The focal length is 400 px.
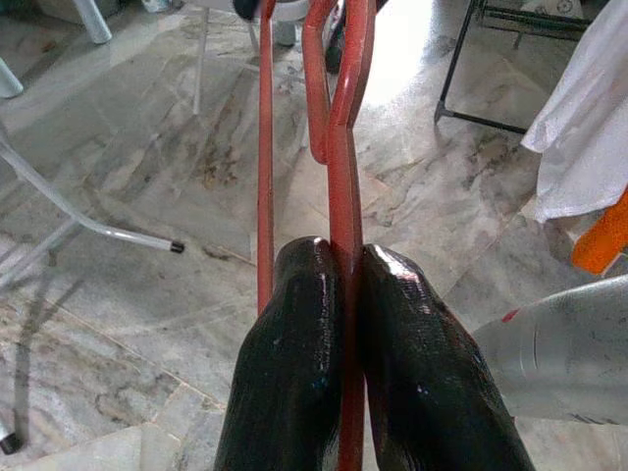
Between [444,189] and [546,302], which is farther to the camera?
[444,189]

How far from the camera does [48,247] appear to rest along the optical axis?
93.3 centimetres

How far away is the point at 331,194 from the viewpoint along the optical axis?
10.0 cm

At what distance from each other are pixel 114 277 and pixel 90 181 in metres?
0.352

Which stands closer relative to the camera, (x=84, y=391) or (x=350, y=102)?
(x=350, y=102)

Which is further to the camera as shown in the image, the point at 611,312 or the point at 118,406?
the point at 118,406

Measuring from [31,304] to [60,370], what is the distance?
0.192 meters

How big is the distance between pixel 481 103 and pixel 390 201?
22.86 inches

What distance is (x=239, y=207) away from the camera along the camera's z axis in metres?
1.069

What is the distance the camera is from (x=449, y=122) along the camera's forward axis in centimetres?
129.2

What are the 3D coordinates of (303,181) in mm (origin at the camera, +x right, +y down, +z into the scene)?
(-38, -149, 1123)

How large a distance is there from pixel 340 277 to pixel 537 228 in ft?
3.663

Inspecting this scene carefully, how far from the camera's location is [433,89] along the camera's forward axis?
4.602 feet

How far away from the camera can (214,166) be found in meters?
1.163

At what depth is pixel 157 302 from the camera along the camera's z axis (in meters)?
0.914

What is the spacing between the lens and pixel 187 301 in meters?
0.915

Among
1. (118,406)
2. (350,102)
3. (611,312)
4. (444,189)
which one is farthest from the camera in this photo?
(444,189)

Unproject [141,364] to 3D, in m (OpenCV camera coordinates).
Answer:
(-0.368, 0.274, 0.835)

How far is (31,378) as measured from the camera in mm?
822

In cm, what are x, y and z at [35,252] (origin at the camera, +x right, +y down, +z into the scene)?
(-64.8, 4.3, 91.6)

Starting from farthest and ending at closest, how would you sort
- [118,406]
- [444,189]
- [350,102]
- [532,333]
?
[444,189], [118,406], [532,333], [350,102]

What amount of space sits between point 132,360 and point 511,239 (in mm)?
934

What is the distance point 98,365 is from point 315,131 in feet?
2.967
